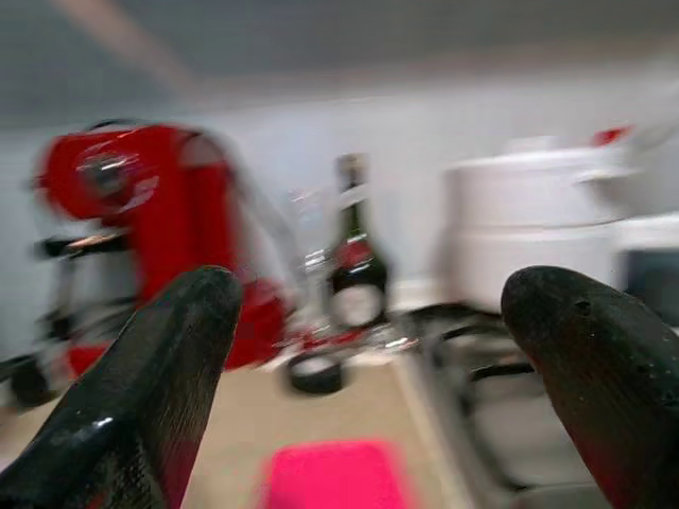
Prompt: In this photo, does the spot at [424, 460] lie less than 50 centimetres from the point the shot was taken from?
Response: Yes

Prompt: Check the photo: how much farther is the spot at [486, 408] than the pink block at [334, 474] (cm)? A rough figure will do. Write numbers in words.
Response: Fifteen centimetres

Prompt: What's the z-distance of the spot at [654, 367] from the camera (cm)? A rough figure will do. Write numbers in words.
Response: Six centimetres

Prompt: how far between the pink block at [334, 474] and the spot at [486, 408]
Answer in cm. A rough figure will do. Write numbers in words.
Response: Nineteen centimetres

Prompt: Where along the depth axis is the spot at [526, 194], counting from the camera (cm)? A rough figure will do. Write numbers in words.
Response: Forty-four centimetres

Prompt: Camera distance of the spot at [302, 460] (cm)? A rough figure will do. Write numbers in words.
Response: Twenty centimetres

